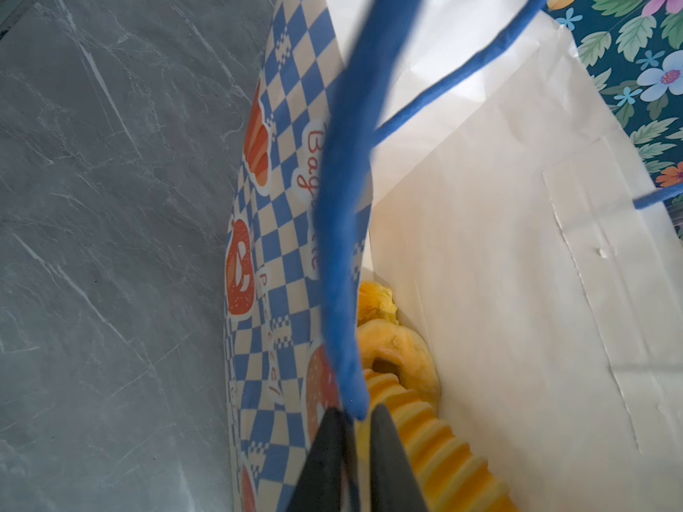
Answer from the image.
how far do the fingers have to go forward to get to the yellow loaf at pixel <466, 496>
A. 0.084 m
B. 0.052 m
B. 0.052 m
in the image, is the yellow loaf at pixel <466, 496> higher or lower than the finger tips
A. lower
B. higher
A. lower
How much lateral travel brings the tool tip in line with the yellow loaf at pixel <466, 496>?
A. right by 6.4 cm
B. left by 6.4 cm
A. right by 6.4 cm
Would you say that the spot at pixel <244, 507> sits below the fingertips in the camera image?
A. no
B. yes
B. yes
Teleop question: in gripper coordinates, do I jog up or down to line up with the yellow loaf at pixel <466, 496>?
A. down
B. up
A. down
